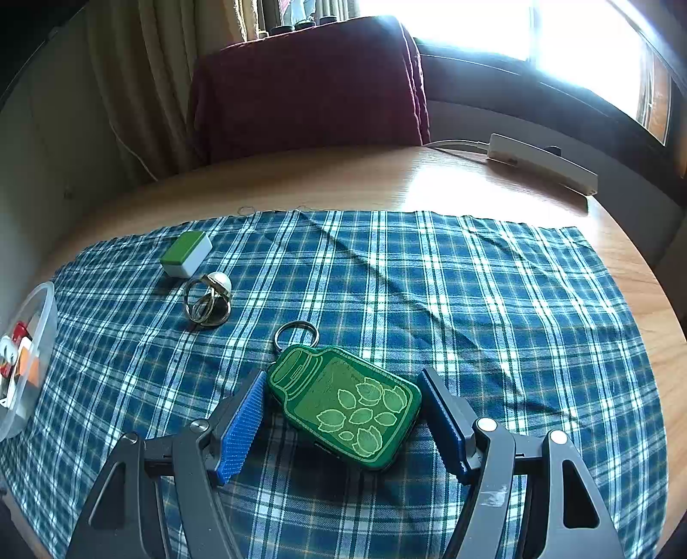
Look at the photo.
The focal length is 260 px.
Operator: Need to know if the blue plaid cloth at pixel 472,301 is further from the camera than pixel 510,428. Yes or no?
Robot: Yes.
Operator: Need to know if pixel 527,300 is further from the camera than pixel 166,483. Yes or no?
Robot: Yes.
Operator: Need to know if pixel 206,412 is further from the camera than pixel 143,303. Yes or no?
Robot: No.
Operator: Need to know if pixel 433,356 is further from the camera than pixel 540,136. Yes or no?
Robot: No.
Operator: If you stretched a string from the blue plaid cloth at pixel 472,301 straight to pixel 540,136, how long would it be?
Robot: 0.632 metres.
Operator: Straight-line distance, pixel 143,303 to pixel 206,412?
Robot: 0.122 metres.
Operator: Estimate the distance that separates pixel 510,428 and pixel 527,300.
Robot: 0.090 metres.
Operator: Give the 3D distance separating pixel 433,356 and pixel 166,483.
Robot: 0.158 metres.
